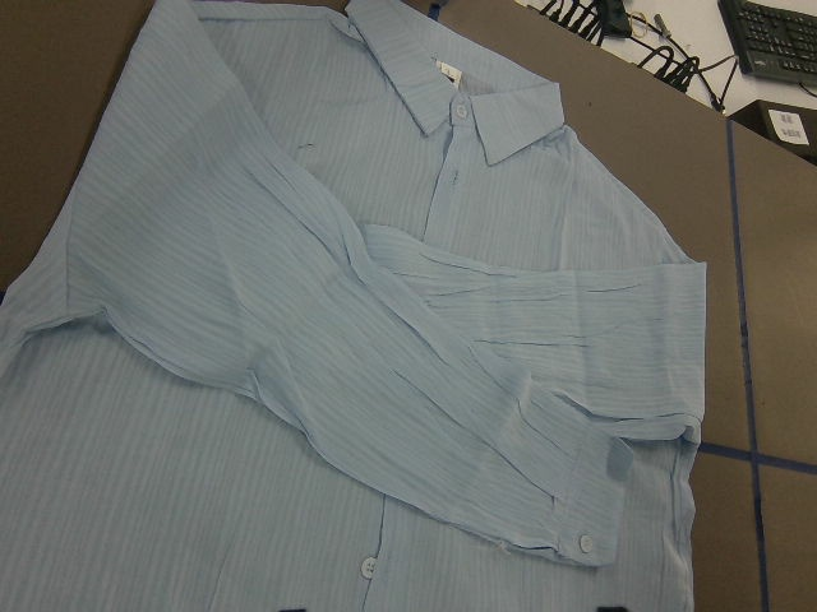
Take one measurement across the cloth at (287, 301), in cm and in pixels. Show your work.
Physical span ≈ 45.3 cm
Opposite edges: (72, 192), (625, 472)
Apparent span = √((625 - 72)² + (472 - 192)²) = 620 px
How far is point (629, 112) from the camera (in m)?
0.63
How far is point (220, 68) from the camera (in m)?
0.42
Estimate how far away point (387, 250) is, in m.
0.44
